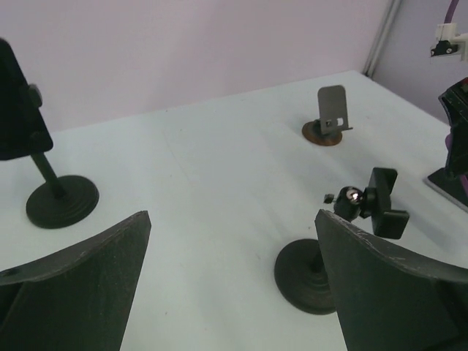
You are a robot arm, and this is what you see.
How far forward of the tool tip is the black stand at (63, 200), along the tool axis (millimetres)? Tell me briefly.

Approximately 193 mm.

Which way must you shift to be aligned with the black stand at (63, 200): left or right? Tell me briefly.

Hmm, left.

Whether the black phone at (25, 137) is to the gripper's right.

no

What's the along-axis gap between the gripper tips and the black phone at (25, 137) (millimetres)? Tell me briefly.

It's 200 mm.

